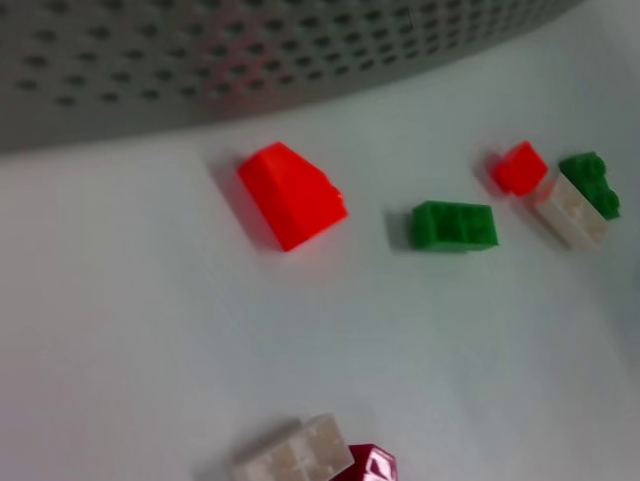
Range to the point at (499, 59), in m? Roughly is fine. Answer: 0.32
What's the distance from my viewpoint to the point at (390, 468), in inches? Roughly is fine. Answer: 9
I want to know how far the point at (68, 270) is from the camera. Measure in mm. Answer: 195
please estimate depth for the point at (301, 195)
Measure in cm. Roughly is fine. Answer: 22
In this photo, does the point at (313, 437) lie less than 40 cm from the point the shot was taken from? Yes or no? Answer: Yes
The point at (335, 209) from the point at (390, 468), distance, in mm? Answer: 83
